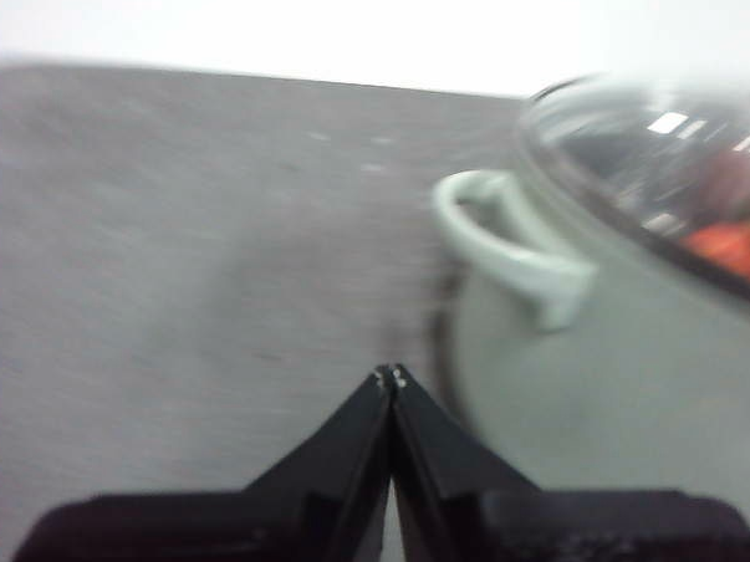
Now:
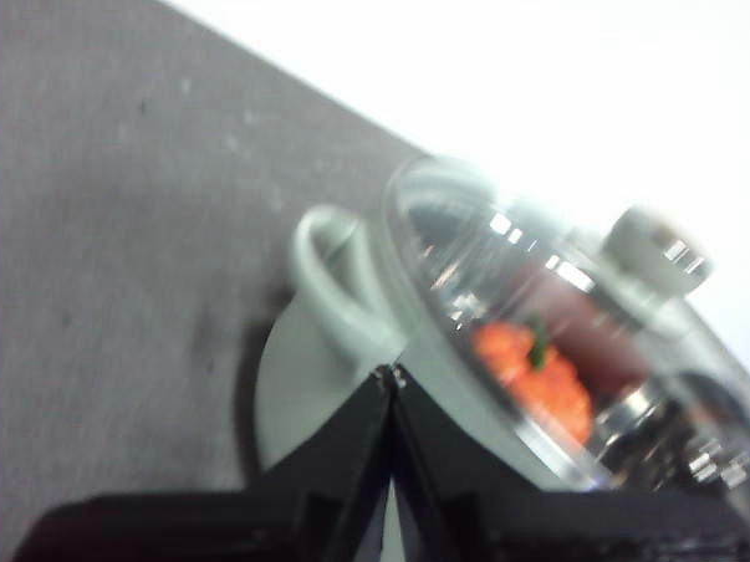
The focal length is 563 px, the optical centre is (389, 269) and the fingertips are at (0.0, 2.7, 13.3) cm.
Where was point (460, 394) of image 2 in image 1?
[685, 302]
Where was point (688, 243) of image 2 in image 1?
out of view
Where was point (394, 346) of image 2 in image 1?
[582, 274]
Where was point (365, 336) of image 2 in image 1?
[543, 274]
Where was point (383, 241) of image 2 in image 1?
[535, 178]
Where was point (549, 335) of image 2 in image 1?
out of view
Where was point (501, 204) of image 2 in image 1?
[664, 102]
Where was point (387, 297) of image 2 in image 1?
[558, 230]
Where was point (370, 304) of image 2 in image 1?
[539, 242]
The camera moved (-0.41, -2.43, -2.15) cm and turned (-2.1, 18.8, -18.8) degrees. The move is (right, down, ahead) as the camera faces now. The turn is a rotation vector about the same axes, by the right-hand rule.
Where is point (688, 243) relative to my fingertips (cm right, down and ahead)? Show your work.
Match in image 1: out of view, so can't triangulate
Depth by eye ≈ 24.5 cm
Right of the camera = (x - centre x) × depth / focal length = (688 - 389) × 24.5 / 563 = 13.0 cm
Down from the camera = (y - centre y) × depth / focal length = (243 - 269) × 24.5 / 563 = -1.1 cm
Offset = (right, down, depth) - fingertips = (13.0, -1.1, 24.5) - (0.0, 2.7, 13.3) = (13.0, -3.8, 11.2) cm
Would the fingertips close on that exact spot? no
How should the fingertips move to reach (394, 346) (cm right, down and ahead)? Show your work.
Match in image 1: (582, 274)
Lens distortion: small
Corrected for the turn = (582, 274) rotated by (2.1, -18.8, 18.8) degrees = (385, 283)
Disparity in y = 283 - 346 = -63 px
Pixels from centre = 283 - 269 = 14 px
Depth = (focal length × move down - pixels from centre × move ahead) / disparity = (563 × (-2.43) - 14 × (-2.15)) / (-63) = (-1368.09 - (-30.1)) / (-63) = -1337.99 / (-63) = 21.2 cm
Right of the camera = (x - centre x) × depth / focal length = (394 - 389) × 21.2 / 563 = 0.2 cm
Down from the camera = (y - centre y) × depth / focal length = (346 - 269) × 21.2 / 563 = 2.9 cm
Offset = (right, down, depth) - fingertips = (0.2, 2.9, 21.2) - (0.0, 2.7, 13.3) = (0.2, 0.2, 7.9) cm
Would the fingertips close on that exact spot? no
